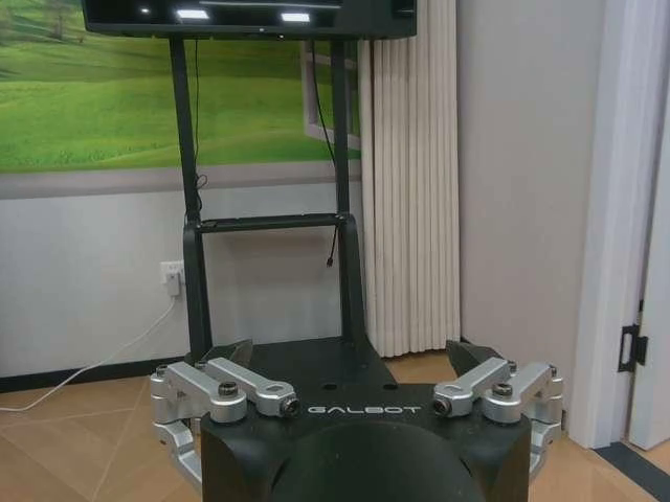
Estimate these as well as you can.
<question>Is it the case that point (311, 310) lies farther from the camera than point (404, 43)? True or false?</question>
<answer>True.</answer>
<question>Is it the case that point (127, 191) lies farther from the camera than point (617, 407)? True or false?</question>
<answer>True.</answer>
<question>How far does the camera sit from point (71, 110)?</question>
<answer>1.34 m.</answer>
<question>How far away does point (325, 234) sit from the point where this was shot?</question>
<answer>1.61 m.</answer>
<question>the depth at point (54, 416)?</question>
<answer>1.35 m.</answer>
<question>Now find how far point (404, 43) is from point (54, 416).</question>
<answer>1.74 m.</answer>
